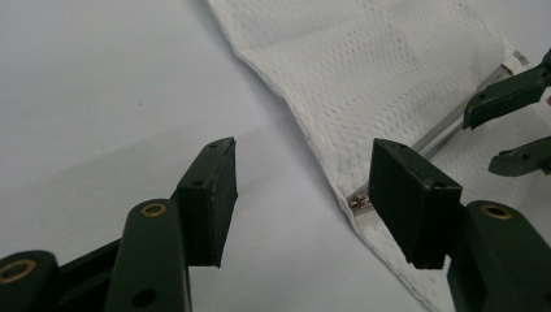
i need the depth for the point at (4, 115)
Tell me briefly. 0.122 meters.
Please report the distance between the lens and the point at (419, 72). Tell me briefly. 0.223 meters or so.
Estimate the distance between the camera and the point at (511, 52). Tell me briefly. Estimated at 0.287 meters.
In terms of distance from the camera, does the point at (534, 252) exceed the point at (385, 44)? no
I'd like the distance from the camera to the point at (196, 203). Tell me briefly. Looks like 0.073 meters.
